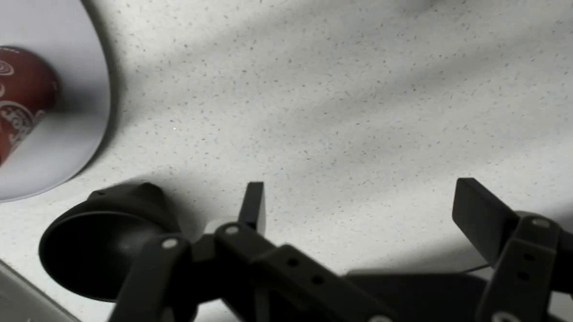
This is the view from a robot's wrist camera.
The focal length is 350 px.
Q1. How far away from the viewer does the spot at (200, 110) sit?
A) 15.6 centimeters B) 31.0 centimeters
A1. B

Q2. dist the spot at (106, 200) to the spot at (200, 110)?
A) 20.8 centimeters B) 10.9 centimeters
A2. B

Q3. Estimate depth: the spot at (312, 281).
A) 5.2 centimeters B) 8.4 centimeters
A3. B

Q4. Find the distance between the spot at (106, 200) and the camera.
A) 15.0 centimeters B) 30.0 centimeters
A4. B

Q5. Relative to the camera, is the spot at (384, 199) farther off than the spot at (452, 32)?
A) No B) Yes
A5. B

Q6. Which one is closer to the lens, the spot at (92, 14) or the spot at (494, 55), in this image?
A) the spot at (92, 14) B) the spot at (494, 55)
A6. A

